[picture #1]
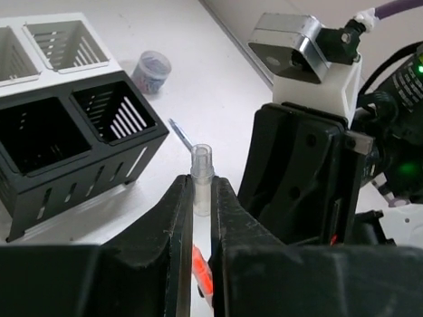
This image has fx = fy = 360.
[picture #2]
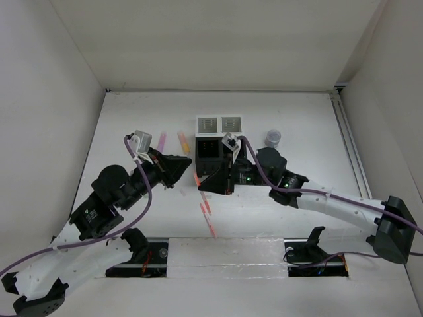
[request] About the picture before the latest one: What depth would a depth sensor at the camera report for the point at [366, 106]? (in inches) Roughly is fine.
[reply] 10 inches
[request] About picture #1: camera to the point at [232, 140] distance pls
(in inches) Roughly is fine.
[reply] 27 inches
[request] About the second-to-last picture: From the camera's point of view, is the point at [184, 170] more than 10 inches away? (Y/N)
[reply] Y
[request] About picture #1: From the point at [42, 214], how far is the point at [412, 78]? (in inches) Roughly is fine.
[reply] 15 inches
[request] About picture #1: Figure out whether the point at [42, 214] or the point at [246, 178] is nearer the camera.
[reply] the point at [246, 178]
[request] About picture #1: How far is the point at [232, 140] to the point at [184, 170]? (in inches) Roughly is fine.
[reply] 5 inches
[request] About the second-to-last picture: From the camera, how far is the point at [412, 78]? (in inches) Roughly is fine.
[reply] 9 inches
